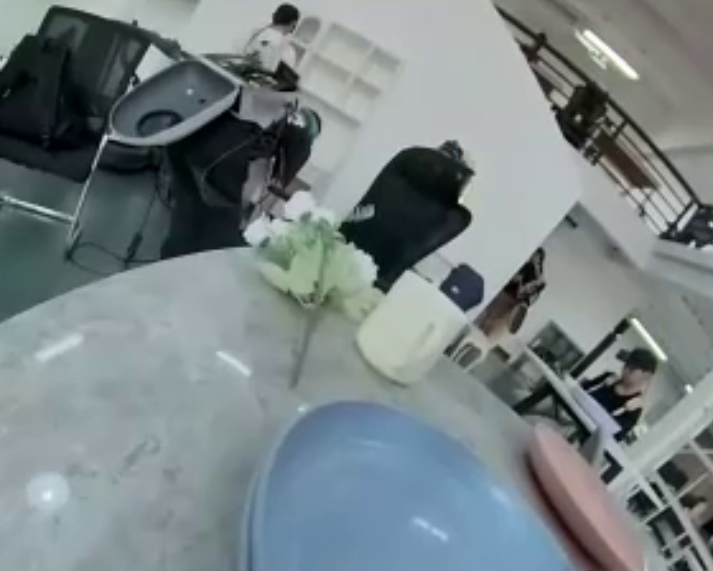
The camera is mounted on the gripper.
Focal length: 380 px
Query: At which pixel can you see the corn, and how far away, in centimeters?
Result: Not in view
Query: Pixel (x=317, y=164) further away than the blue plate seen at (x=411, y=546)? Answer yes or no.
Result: Yes
